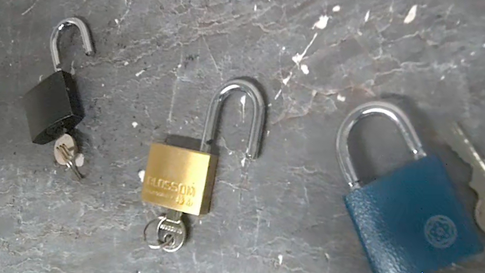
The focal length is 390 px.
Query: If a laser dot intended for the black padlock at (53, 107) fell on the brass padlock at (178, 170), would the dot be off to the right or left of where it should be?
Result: Right.
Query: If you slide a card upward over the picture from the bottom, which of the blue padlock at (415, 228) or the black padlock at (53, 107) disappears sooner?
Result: The blue padlock.
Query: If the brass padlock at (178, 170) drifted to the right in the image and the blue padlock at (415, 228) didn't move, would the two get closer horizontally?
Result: Yes.
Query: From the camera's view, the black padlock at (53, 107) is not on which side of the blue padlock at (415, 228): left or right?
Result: Right.
